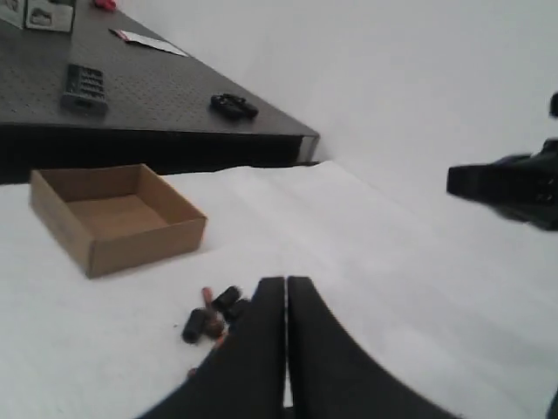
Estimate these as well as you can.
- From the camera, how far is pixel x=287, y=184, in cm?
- 85 cm
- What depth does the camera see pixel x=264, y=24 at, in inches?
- 46 in
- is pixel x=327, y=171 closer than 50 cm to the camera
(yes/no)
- no
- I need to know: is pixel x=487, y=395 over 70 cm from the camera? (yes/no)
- no
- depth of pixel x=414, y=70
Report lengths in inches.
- 35 in
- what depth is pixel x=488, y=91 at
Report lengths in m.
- 0.79 m
